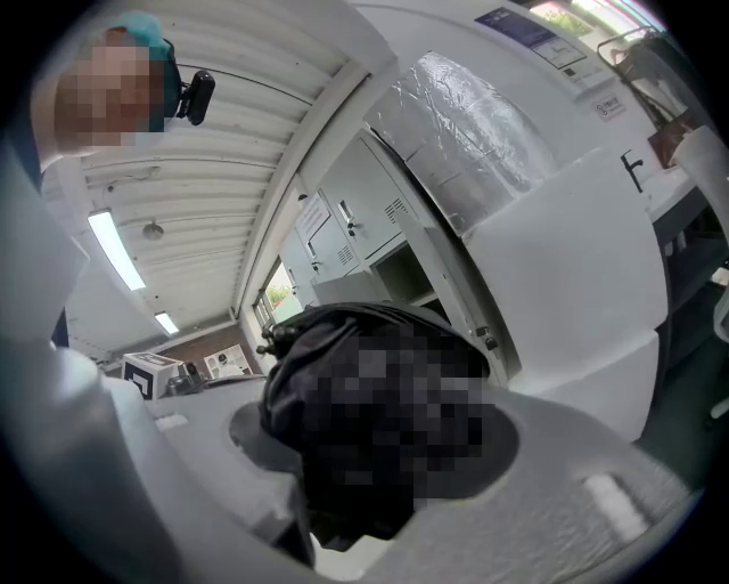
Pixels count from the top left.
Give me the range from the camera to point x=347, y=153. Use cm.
59.2 cm

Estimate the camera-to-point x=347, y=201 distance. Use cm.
65.1 cm

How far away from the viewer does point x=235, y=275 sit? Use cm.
278.0 cm

